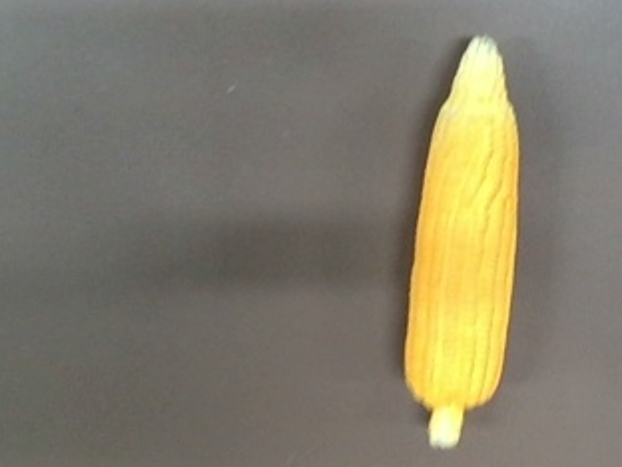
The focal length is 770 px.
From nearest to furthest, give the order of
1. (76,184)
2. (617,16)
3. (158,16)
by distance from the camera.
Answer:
1. (617,16)
2. (158,16)
3. (76,184)

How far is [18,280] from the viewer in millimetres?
444

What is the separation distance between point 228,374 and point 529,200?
193mm

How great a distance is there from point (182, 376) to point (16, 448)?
0.396 feet

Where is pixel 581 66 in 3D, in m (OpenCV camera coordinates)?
(0.127, -0.079, 0.356)

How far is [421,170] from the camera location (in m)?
0.39

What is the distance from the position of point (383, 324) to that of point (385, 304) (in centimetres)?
1.2

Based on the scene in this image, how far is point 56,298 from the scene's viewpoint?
17.48 inches

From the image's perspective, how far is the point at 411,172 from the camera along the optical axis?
38.7 cm

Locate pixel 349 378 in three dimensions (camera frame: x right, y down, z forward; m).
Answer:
(0.022, 0.081, 0.429)

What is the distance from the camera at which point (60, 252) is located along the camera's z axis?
0.43 meters

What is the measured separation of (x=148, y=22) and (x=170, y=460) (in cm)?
24.8

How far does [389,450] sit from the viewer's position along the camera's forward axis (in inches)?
17.27

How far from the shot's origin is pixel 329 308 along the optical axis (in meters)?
0.42

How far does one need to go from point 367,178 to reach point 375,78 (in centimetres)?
4.9

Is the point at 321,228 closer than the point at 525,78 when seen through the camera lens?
No

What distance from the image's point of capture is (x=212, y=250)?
419 mm

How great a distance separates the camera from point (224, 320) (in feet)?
1.41

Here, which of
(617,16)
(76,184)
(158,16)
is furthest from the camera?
(76,184)

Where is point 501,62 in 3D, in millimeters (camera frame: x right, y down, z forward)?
(86, -77, 346)

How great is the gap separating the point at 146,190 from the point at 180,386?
0.12 m

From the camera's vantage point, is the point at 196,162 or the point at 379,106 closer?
the point at 379,106

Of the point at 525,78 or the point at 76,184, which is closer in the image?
the point at 525,78
